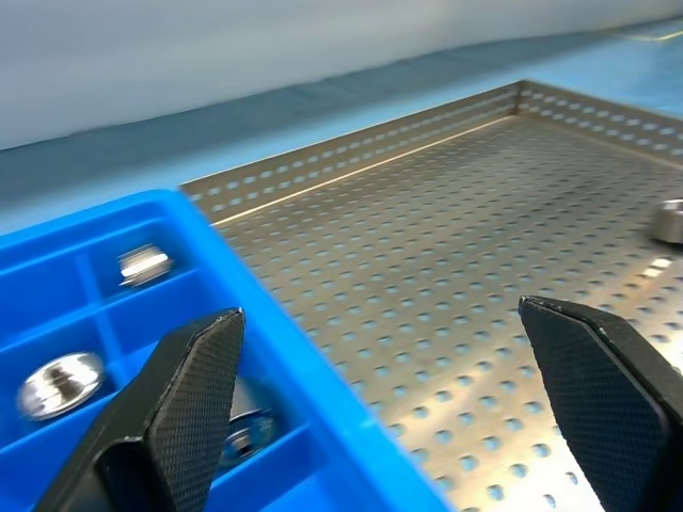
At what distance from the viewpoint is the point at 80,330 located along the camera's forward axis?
19.3cm

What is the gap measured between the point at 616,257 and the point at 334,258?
193 mm

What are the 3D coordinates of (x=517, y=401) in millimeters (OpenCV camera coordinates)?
(85, 70, 205)

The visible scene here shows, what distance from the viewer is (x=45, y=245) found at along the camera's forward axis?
22.4cm

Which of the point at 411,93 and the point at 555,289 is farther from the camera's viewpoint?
the point at 411,93

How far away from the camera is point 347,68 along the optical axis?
2.033ft

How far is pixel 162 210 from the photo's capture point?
24.8 cm

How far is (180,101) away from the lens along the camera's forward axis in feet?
1.663

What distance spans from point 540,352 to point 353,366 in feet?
0.444

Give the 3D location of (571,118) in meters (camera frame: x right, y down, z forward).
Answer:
(0.246, -0.151, 0.449)

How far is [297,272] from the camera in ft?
0.920

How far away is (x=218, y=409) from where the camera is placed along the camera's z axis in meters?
0.085

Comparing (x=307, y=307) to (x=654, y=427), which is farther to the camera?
(x=307, y=307)

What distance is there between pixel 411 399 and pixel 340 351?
1.79 inches

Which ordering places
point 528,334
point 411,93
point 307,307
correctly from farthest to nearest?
1. point 411,93
2. point 307,307
3. point 528,334

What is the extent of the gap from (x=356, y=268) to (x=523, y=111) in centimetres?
33.2

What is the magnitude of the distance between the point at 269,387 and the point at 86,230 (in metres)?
0.140

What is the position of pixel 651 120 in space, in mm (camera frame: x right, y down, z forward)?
(294, -133, 396)

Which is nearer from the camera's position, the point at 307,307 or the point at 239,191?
the point at 307,307

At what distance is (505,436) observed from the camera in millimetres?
191

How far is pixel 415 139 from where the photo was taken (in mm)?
419

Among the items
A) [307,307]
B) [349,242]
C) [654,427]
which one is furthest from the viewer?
[349,242]

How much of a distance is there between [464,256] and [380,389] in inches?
4.88
